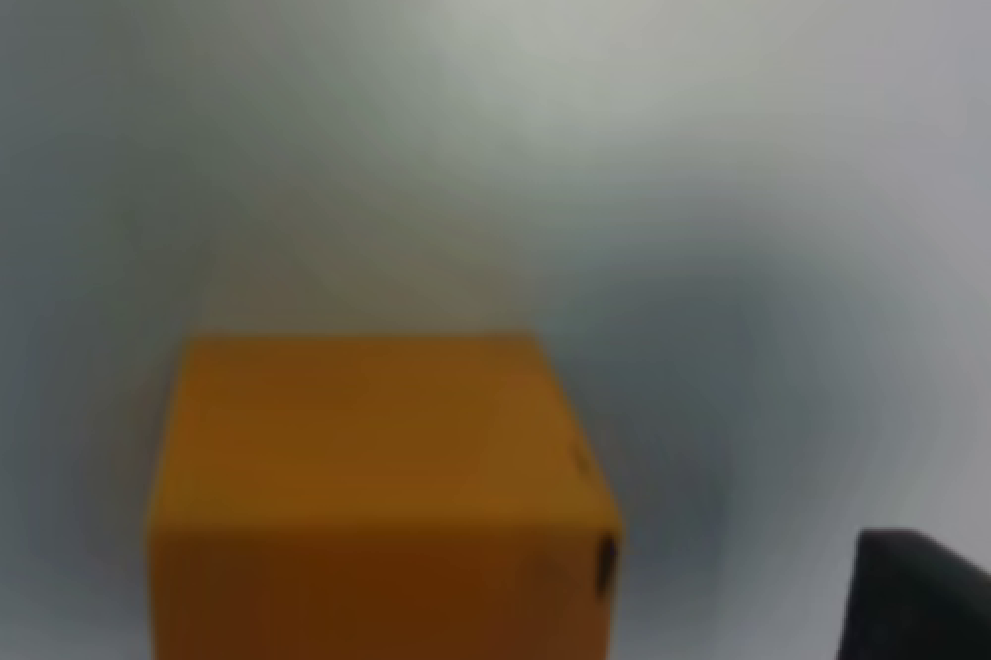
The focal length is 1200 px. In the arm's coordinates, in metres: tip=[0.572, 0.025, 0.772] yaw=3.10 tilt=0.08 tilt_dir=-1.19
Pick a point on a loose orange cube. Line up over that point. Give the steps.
Loose orange cube: pixel (379, 526)
Where the gripper would land: (400, 569)
Gap right in the picture ≈ -0.002 m
Gap up in the picture ≈ 0.012 m
Picture right, in the arm's axes = (cos(yaw), sin(yaw)) = (cos(3.10), sin(3.10)) = (-0.999, 0.042)
Picture up, in the arm's axes = (-sin(yaw), cos(yaw)) = (-0.042, -0.999)
Move = gap right × picture right + gap up × picture up = -0.002 × (-0.999, 0.042) + 0.012 × (-0.042, -0.999) = (0.001, -0.012) m
New position = tip + move = (0.572, 0.025) + (0.001, -0.012) = (0.573, 0.013) m
Distance to move = √(0.001² + (-0.012)²) = 0.012 m
Lined up to begin with (within 0.02 m)? 0.012 < 0.02, so yes
